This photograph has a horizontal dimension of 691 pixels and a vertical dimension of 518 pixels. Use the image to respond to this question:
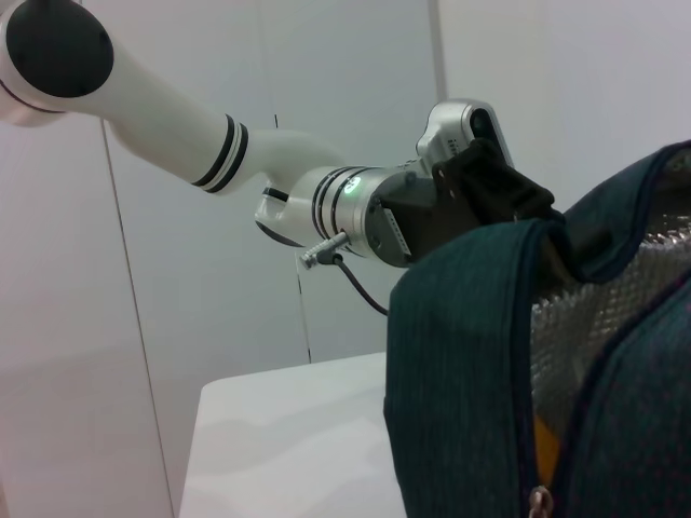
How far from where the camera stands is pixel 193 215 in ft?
4.814

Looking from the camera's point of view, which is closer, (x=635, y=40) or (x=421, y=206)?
(x=421, y=206)

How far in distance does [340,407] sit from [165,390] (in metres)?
0.969

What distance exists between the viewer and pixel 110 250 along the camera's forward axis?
1.463 m

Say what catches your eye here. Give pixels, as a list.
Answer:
- bag (464,356)

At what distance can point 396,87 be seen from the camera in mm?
1439

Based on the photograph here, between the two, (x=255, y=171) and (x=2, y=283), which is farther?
(x=2, y=283)

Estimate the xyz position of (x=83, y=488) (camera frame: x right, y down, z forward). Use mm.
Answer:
(-630, 530, 1545)

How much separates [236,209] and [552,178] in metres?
0.717

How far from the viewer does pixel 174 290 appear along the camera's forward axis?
58.67 inches

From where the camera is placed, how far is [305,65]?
4.678 ft

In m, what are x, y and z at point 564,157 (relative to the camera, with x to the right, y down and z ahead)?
(0.322, -0.161, 1.003)

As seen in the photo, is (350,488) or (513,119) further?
(513,119)

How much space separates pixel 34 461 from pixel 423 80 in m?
1.241

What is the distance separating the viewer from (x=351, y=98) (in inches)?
56.73

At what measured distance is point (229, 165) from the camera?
49.0 cm

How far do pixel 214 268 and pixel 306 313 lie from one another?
234mm

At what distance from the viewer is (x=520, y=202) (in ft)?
1.046
